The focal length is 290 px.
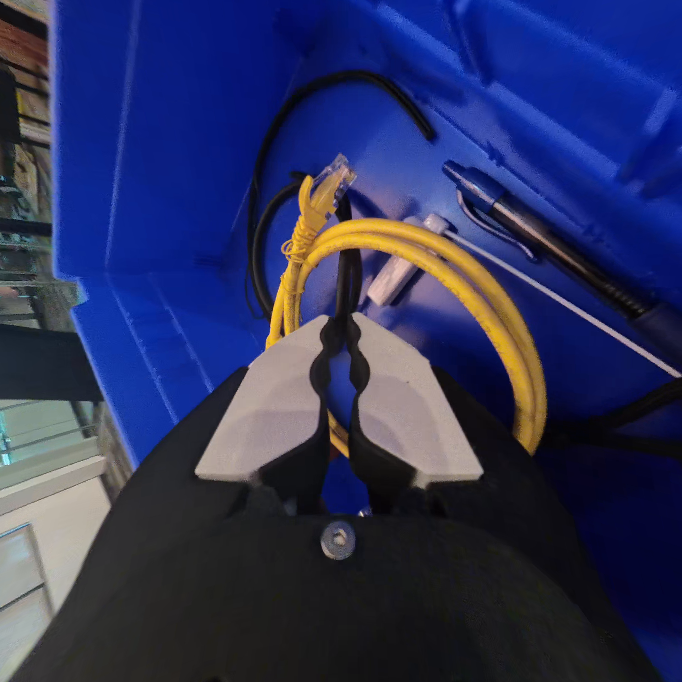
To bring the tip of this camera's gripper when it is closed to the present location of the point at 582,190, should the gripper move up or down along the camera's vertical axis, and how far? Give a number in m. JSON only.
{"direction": "up", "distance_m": 0.031}

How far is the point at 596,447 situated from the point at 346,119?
0.625 ft

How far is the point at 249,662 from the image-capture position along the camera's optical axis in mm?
37

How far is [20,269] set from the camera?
137.70 inches

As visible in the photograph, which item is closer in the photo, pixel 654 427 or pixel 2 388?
pixel 654 427

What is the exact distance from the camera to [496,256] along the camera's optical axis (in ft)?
0.38

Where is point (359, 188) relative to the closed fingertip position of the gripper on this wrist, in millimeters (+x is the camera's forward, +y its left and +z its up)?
(11, -9, 71)

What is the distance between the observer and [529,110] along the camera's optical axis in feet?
0.22

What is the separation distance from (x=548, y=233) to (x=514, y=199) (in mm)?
18

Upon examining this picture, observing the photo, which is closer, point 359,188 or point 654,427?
point 654,427

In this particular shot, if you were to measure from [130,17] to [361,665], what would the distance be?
0.712 feet

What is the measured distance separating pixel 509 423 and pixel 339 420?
10.1 centimetres

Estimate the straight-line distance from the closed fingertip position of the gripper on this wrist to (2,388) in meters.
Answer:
0.76

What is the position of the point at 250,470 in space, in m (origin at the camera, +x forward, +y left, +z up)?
(0.063, 0.020, -0.029)

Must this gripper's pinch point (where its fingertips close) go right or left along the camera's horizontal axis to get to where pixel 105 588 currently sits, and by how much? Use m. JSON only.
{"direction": "left", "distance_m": 0.039}

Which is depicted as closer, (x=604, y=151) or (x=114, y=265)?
(x=604, y=151)

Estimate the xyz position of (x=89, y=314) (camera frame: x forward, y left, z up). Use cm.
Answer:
(17.8, 15.6, 1.6)

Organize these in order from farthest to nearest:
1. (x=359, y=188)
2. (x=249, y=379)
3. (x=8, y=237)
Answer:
1. (x=8, y=237)
2. (x=359, y=188)
3. (x=249, y=379)

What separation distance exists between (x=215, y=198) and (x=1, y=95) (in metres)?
1.68

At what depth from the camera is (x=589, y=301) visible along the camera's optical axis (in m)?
0.11

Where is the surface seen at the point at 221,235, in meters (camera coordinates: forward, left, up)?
(0.227, 0.095, 0.084)

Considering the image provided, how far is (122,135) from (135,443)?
0.16m

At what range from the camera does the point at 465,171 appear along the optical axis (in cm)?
11.3

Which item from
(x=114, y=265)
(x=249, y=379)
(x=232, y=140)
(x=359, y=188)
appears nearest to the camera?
(x=249, y=379)

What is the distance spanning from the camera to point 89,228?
6.87 inches

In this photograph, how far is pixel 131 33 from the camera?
0.407ft

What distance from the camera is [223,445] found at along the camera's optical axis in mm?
69
